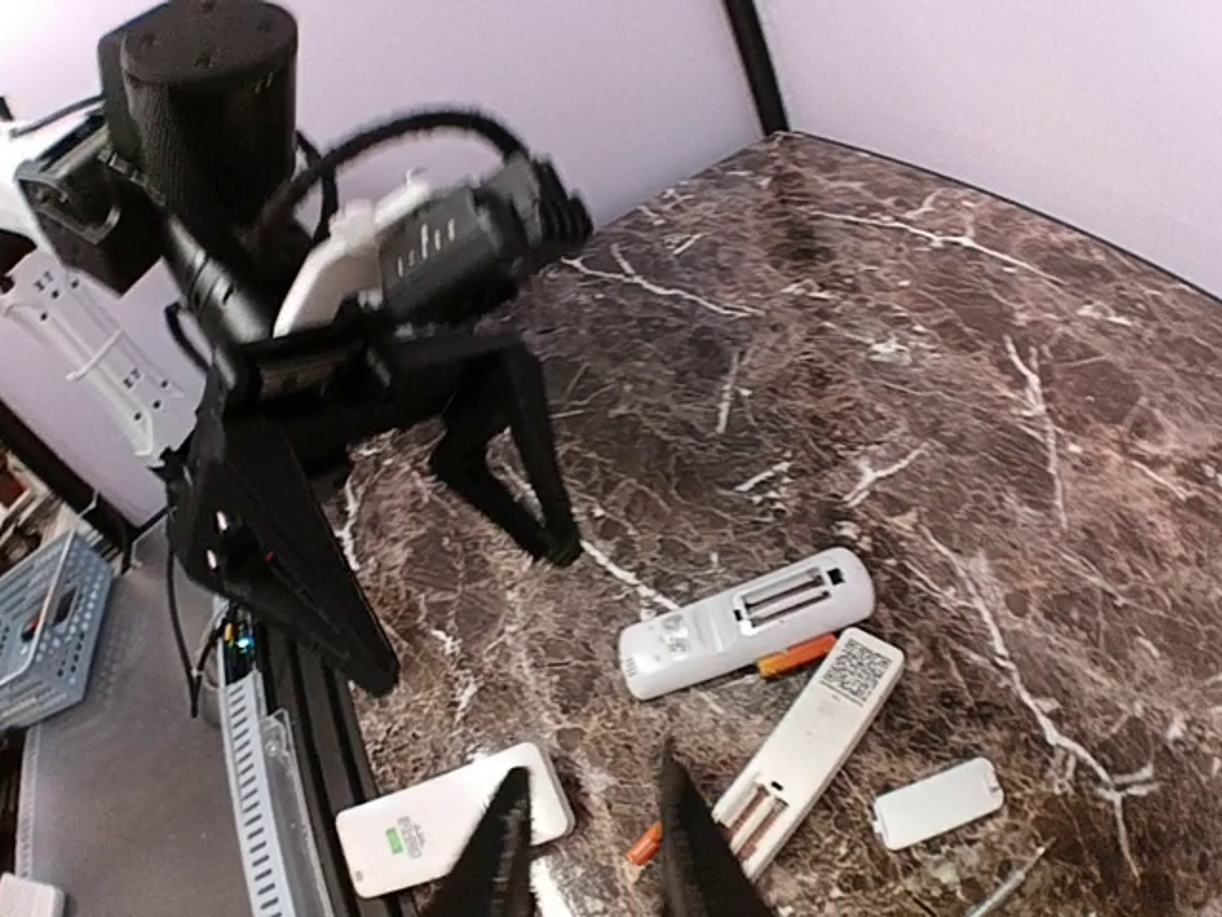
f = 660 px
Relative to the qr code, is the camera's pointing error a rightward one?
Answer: no
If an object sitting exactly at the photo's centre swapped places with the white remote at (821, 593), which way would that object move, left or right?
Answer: right
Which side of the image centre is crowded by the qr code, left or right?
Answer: right
